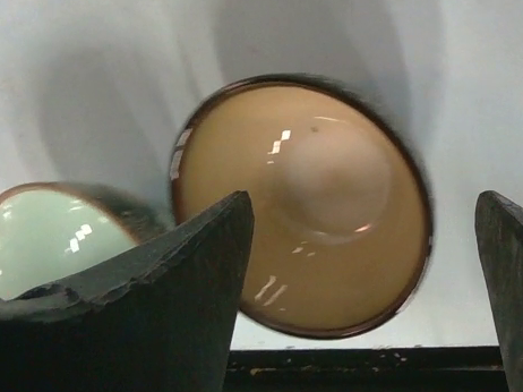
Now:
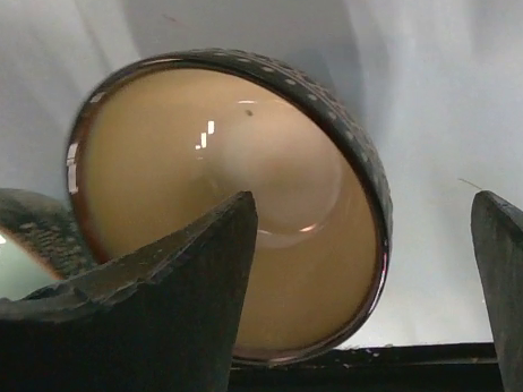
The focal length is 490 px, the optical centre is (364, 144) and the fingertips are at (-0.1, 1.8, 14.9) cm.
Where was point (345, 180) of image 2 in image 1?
[394, 188]
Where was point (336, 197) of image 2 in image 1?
[386, 203]
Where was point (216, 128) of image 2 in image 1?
[290, 137]
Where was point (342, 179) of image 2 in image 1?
[391, 187]
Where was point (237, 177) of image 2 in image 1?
[299, 183]
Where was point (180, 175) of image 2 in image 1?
[255, 177]
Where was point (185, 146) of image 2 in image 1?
[261, 154]
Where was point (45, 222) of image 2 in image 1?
[138, 211]
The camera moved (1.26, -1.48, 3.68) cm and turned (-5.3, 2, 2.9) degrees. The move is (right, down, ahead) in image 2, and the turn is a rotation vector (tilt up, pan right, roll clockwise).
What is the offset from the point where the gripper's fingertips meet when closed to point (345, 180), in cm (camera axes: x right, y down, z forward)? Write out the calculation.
Match in image 1: (394, 188)
Lens distortion: small
With the camera's turn undone = (394, 188) rotated by (5.3, -2, -2.9) degrees = (378, 141)
Shift in y = 141 - 180 = -39 px
Pixels from centre = 141 - 144 = -3 px
Depth = (focal length * move down - pixels from centre * move ahead) / shift = (490 * (-1.48) - (-3) * 3.68) / (-39) = (-725.2 - (-11.04)) / (-39) = -714.16 / (-39) = 18.3 cm
Right of the camera = (x - centre x) * depth / focal length = (345 - 364) * 18.3 / 490 = -0.7 cm
Down from the camera = (y - centre y) * depth / focal length = (180 - 144) * 18.3 / 490 = 1.3 cm
From the fingertips = (right, down, depth) - fingertips = (-0.7, 1.3, 18.3) - (-0.1, 1.8, 14.9) = (-0.6, -0.5, 3.4) cm
If I closed now, would that point be between the fingertips? no
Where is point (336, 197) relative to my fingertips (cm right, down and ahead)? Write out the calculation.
Match in image 1: (386, 203)
Lens distortion: small
With the camera's turn undone = (386, 203) rotated by (5.3, -2, -2.9) degrees = (371, 157)
Shift in y = 157 - 197 = -40 px
Pixels from centre = 157 - 144 = 13 px
Depth = (focal length * move down - pixels from centre * move ahead) / shift = (490 * (-1.48) - 13 * 3.68) / (-40) = (-725.2 - 47.84) / (-40) = -773.04 / (-40) = 19.3 cm
Right of the camera = (x - centre x) * depth / focal length = (336 - 364) * 19.3 / 490 = -1.1 cm
Down from the camera = (y - centre y) * depth / focal length = (197 - 144) * 19.3 / 490 = 2.1 cm
From the fingertips = (right, down, depth) - fingertips = (-1.1, 2.1, 19.3) - (-0.1, 1.8, 14.9) = (-1.0, 0.3, 4.4) cm
If I closed now, would that point be between the fingertips? no
